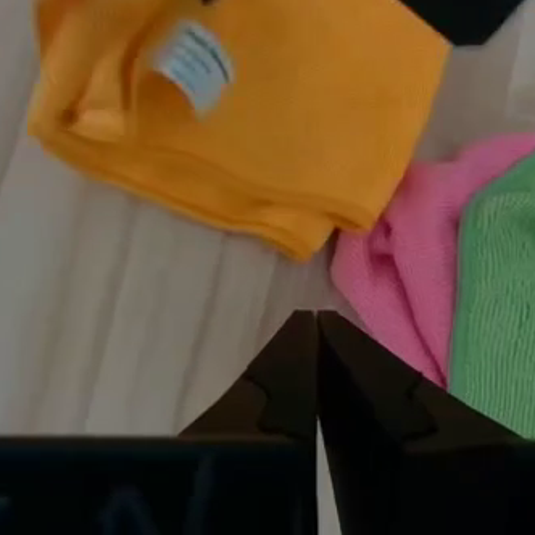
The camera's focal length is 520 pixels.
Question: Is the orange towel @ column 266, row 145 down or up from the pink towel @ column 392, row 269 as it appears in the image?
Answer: Up.

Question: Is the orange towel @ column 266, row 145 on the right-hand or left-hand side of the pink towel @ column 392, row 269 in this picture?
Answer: Left.

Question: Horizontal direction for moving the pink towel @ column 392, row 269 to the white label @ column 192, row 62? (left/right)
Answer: Left.

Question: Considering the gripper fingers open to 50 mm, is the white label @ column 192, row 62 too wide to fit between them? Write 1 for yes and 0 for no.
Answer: 0

